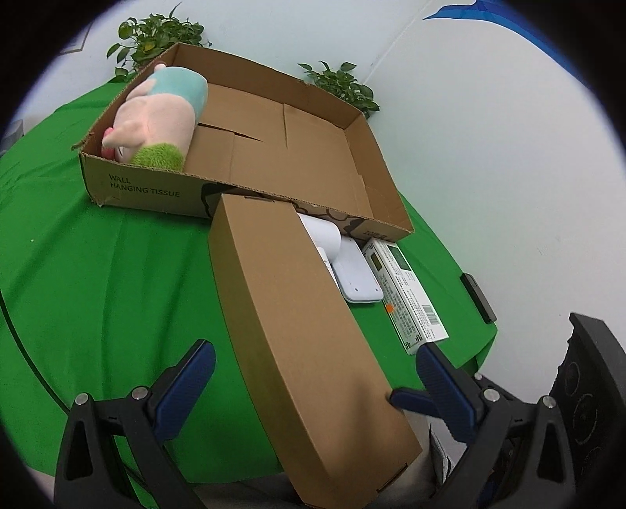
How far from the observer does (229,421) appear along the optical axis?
14.7cm

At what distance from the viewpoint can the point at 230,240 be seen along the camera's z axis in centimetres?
18.7

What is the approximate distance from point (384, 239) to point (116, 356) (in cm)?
37.4

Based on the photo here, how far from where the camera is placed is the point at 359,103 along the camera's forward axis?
38.58 inches

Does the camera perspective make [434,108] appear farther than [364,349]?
Yes

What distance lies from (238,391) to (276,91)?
1.752ft

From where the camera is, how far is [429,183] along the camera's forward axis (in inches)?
30.84

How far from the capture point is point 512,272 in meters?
0.51

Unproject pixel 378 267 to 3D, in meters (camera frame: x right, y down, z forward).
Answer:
(0.093, -0.003, 0.338)

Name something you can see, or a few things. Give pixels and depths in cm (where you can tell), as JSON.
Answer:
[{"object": "plush toy", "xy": [157, 118], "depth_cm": 16.0}, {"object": "green table", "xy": [98, 274]}, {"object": "long carton", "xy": [297, 313], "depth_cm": 16.8}]

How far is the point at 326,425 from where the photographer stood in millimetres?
119

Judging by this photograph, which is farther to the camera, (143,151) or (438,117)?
(438,117)

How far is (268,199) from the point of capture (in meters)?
0.24

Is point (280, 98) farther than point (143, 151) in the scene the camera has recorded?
Yes

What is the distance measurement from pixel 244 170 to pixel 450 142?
783 millimetres

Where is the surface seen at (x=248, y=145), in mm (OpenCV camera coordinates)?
(-103, -196, 333)

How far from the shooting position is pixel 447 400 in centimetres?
7.0

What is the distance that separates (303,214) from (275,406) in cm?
19.8
